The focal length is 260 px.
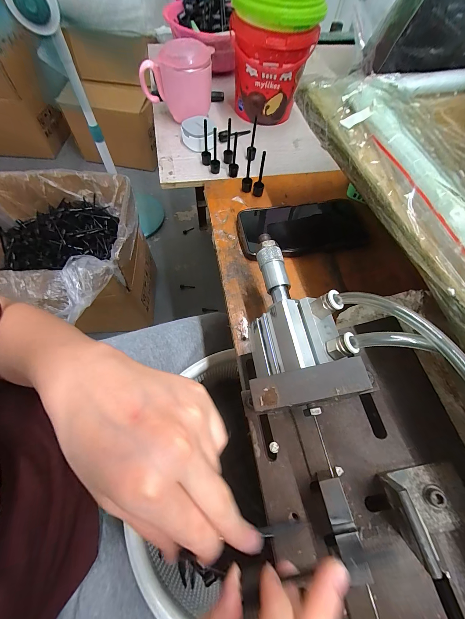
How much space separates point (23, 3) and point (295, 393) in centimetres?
104.4

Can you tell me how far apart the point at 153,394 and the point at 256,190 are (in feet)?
1.02

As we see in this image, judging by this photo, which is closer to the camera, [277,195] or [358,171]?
[358,171]

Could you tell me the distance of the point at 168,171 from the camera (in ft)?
1.25

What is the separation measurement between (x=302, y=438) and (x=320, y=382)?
79mm

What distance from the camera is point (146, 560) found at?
341 millimetres

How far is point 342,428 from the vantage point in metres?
0.20

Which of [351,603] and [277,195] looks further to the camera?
[277,195]

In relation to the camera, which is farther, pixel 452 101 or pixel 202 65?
pixel 202 65

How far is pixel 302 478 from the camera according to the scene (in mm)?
200

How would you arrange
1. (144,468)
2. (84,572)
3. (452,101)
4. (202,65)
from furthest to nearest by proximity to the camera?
(202,65), (84,572), (452,101), (144,468)

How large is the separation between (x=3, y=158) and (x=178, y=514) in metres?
2.06

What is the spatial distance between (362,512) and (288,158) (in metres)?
0.46

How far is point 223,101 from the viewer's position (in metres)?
0.47

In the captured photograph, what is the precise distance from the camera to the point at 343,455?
19.7 centimetres

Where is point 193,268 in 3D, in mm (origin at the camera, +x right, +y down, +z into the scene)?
(-176, -191, 1147)

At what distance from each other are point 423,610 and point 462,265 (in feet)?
0.68

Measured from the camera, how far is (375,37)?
13.15 inches

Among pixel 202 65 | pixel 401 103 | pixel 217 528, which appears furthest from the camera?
pixel 202 65

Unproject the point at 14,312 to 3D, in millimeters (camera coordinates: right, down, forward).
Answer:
(-208, 2, 247)

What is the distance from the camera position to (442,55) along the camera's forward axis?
0.923ft

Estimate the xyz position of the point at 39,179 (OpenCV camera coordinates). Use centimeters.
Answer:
(-57.4, -39.0, 74.8)

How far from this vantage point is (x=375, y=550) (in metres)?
0.17
